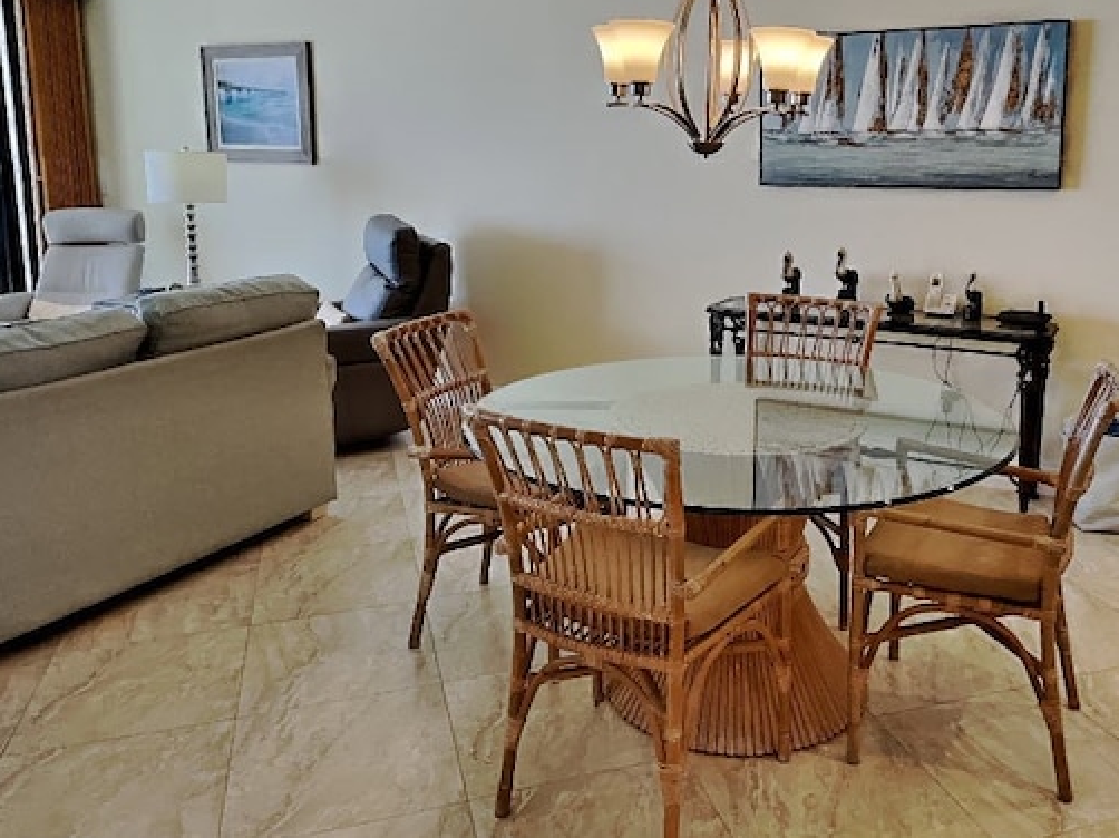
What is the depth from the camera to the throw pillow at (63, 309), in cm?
531.2
